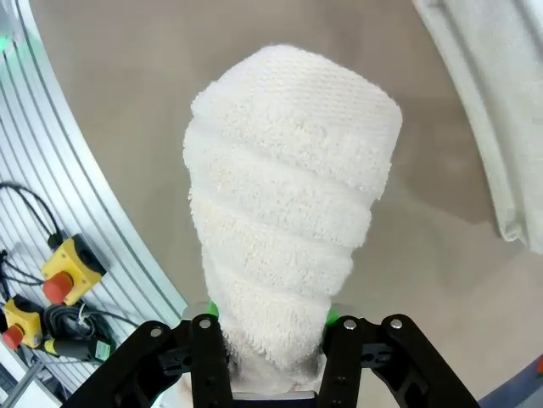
What is the distance between the camera and the towel at [293, 221] in cm? Return JSON. -> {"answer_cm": 9.2}
If I'm looking through this camera, how far away is the spot at pixel [102, 389] in cm? Return JSON. -> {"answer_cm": 6.8}
what depth is the spot at pixel [164, 96] at
(Unit: cm) Return JSON. -> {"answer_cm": 23.2}
What's the distance to the spot at pixel [113, 14] from the camera position in cm? Return JSON. -> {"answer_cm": 20.9}
Could you estimate how far the spot at pixel [89, 177] is from the camera in cm? Return JSON. -> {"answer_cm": 39.4}
i need the depth for the spot at pixel [19, 231]
(Unit: cm) Return JSON. -> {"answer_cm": 41.4}
How far from the towel at [293, 221] is the spot at pixel [381, 131] in cm? Return JSON. -> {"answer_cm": 4.1}
